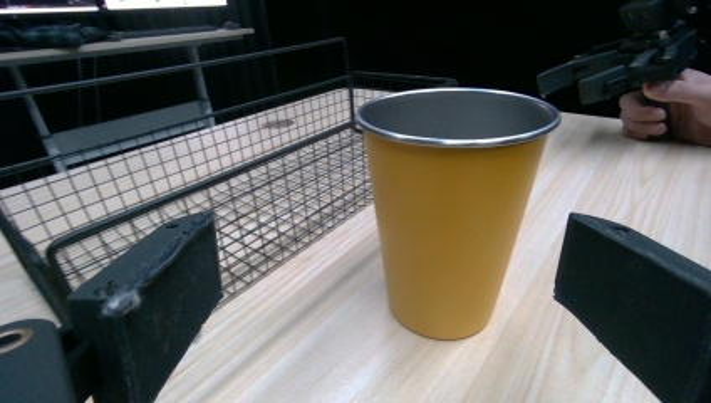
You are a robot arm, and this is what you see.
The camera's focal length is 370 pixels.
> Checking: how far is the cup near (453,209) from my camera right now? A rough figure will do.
~6 inches.
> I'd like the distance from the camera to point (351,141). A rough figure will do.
~18 inches.
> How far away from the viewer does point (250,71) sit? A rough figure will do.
~99 inches.
